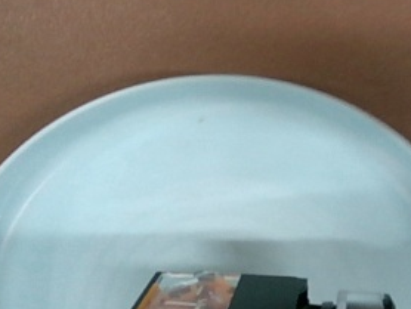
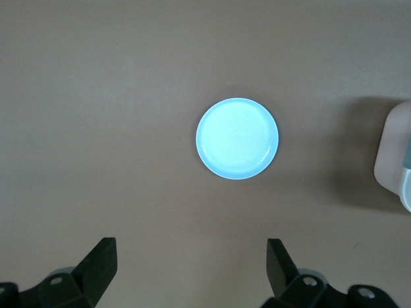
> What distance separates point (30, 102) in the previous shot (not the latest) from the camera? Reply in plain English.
The distance from the camera to point (30, 102) in the previous shot (not the latest) is 0.200 m.
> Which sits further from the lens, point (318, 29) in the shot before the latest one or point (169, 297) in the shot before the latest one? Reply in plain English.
Comparing point (318, 29) in the shot before the latest one and point (169, 297) in the shot before the latest one, the more distant object is point (318, 29) in the shot before the latest one.
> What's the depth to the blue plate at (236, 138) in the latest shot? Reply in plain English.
Seen from the camera, the blue plate at (236, 138) in the latest shot lies at a depth of 0.593 m.
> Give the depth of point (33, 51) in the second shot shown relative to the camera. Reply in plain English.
In camera coordinates, point (33, 51) in the second shot shown has a depth of 0.602 m.
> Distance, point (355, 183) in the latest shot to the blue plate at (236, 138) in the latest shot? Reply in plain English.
Measured point to point, point (355, 183) in the latest shot and the blue plate at (236, 138) in the latest shot are 0.298 m apart.
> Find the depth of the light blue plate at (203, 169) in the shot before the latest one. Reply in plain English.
The camera sees the light blue plate at (203, 169) in the shot before the latest one at a depth of 0.197 m.
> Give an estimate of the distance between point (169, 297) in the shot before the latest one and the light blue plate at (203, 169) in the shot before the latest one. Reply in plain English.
The straight-line distance between point (169, 297) in the shot before the latest one and the light blue plate at (203, 169) in the shot before the latest one is 0.053 m.
